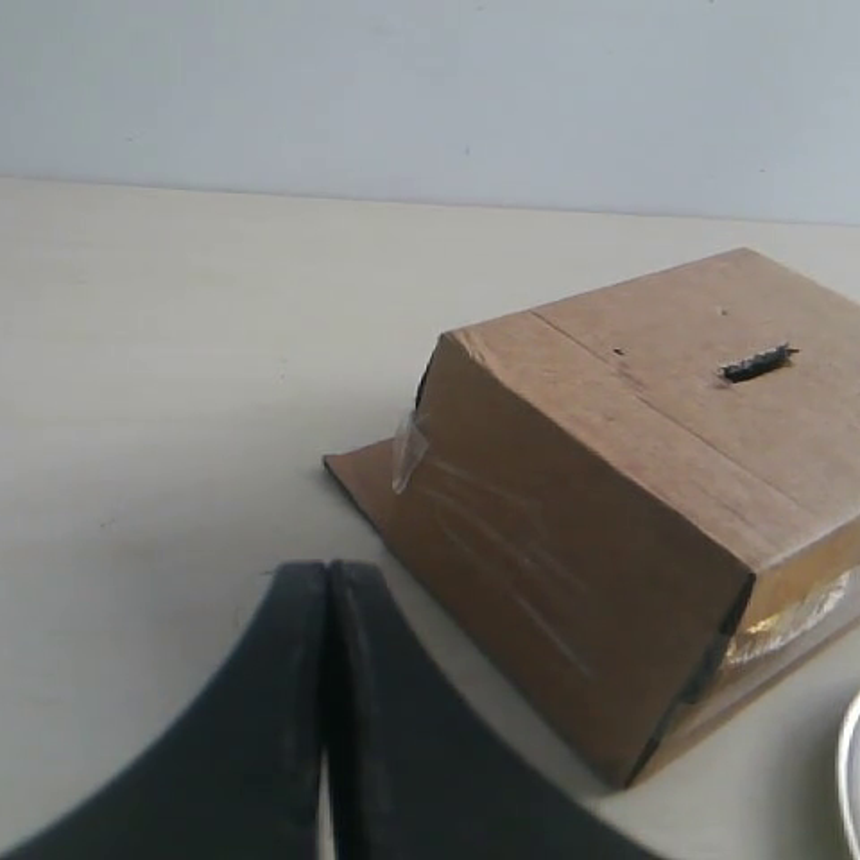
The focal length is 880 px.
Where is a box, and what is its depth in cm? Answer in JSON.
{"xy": [653, 520], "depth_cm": 26.2}
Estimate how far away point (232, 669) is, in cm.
8.7
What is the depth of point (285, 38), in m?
0.61
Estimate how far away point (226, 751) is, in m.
0.07
